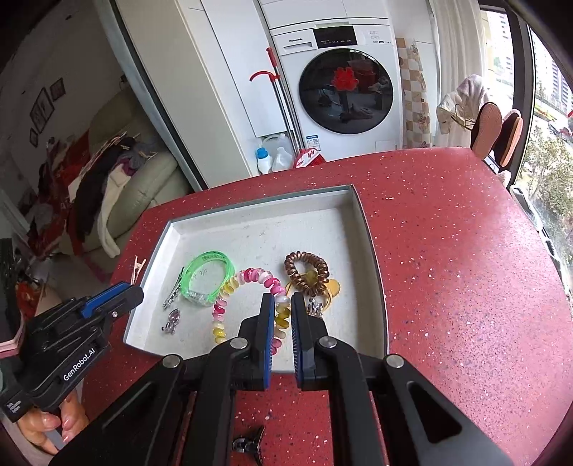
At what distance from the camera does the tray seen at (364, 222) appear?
225 millimetres
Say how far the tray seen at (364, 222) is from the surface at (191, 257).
242 millimetres
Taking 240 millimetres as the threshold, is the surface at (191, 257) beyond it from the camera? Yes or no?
yes
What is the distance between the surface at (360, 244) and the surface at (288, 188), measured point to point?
168 millimetres
